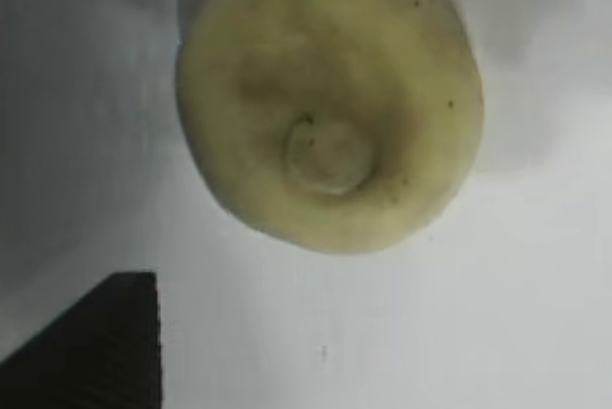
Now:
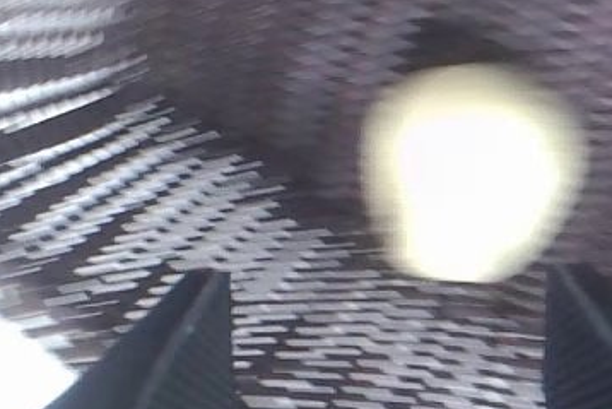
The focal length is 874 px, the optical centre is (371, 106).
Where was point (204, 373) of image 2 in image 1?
on the gripper
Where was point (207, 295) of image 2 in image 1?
on the gripper
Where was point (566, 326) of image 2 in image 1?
on the gripper
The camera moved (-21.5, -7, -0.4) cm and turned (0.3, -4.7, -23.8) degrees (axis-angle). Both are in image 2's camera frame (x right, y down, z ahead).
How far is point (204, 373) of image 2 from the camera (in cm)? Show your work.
Match in image 1: it moves with the camera, so can't triangulate
Depth by eye ~ 10.4 cm
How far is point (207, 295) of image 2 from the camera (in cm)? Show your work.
Match in image 1: it moves with the camera, so can't triangulate
Depth by eye ~ 10.6 cm
